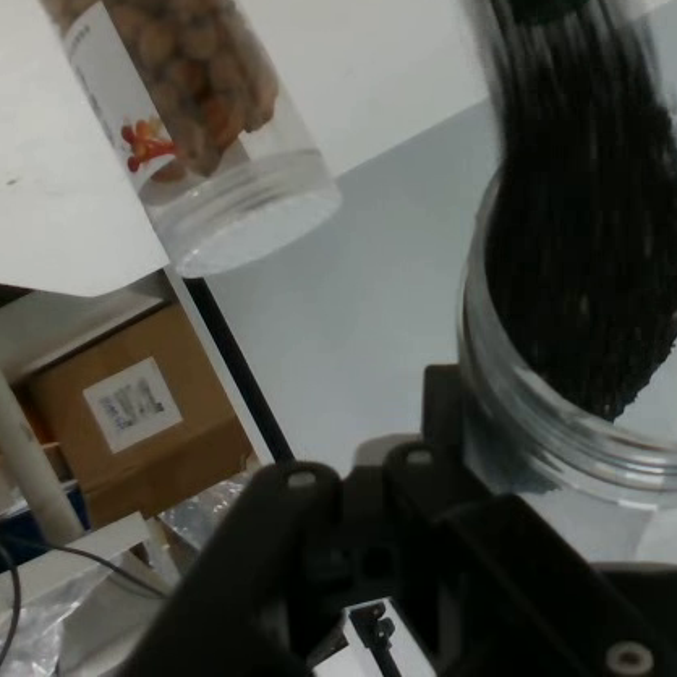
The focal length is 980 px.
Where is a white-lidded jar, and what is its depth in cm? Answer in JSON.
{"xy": [195, 110], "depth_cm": 32.4}
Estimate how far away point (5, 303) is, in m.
1.185
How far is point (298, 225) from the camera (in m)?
0.358
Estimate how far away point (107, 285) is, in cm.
77.1
